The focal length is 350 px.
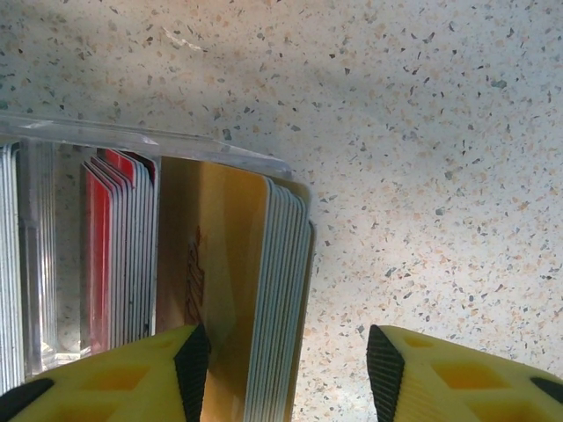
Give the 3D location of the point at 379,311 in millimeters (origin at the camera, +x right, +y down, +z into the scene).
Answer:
(48, 48, 169)

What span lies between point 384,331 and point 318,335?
0.091 m

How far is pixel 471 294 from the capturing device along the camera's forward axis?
17.3 cm

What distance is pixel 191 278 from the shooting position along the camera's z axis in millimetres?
99

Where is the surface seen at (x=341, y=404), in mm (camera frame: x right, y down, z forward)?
(31, 100, 179)

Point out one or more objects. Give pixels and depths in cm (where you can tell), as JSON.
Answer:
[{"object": "red cards", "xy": [98, 256]}, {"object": "yellow cards", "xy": [220, 264], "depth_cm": 8.9}]

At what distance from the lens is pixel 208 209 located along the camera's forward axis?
0.092 metres

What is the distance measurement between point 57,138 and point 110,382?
0.103 meters

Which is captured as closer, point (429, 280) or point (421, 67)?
point (421, 67)

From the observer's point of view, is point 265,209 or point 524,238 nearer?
point 265,209

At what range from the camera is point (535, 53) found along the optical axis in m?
0.149

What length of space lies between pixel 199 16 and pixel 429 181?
0.389 feet

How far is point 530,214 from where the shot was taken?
0.167 m

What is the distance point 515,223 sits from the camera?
16.7 cm

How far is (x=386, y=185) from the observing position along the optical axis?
0.506 feet

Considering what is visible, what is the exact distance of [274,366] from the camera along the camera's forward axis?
8.1cm

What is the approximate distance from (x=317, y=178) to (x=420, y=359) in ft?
0.304

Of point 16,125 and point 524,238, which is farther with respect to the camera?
point 524,238
